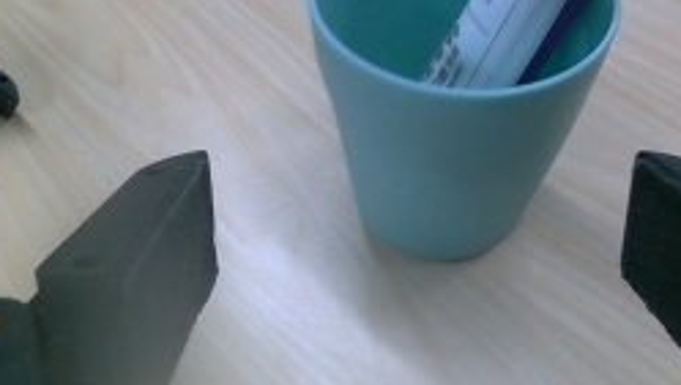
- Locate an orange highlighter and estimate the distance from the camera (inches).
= No orange highlighter visible
- what is distance of the surface at [422, 367] to the camera
[inches] Number only.
= 8.0
- Okay, the surface at [75, 369] versus the surface at [531, 47]: which one's closer to the camera?
= surface at [75, 369]
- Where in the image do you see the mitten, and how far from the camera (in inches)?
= Not visible
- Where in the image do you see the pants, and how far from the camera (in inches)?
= Not in this picture
